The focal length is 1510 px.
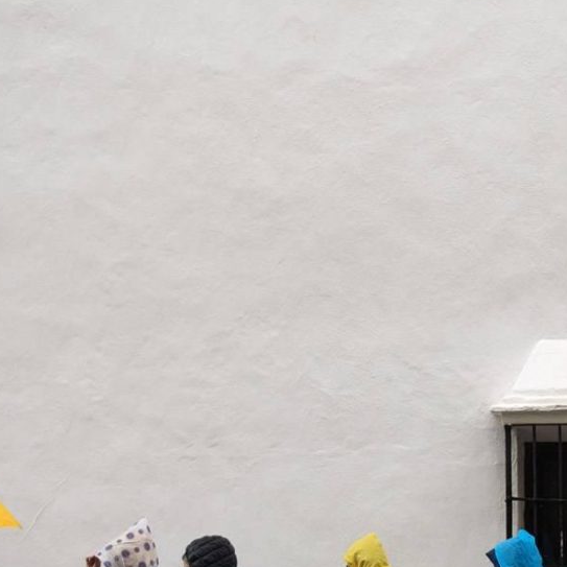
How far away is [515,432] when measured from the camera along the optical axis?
839cm

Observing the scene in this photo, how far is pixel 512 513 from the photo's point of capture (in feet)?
27.0

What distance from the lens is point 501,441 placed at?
27.4 feet

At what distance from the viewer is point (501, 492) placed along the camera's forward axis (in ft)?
27.2
